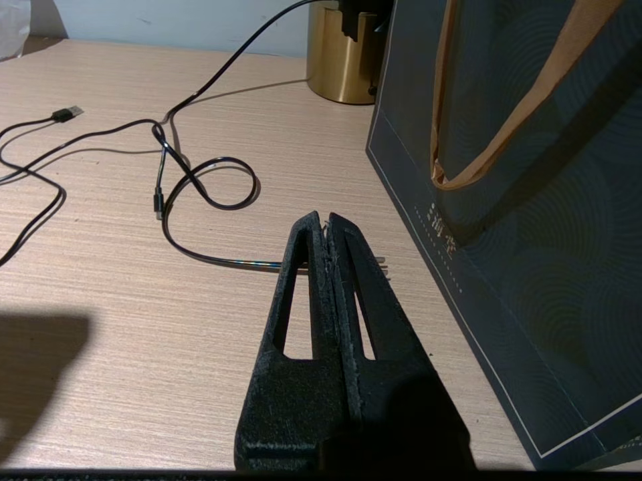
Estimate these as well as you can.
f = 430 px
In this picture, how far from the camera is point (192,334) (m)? Around 0.292 m.
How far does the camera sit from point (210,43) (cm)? Roughly 57.6 cm.
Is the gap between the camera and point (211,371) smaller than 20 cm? nope
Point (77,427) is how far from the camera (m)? About 0.242 m from the camera.
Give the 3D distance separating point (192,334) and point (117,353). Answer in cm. About 5.0 cm, straight-line.
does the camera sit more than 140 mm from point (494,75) yep
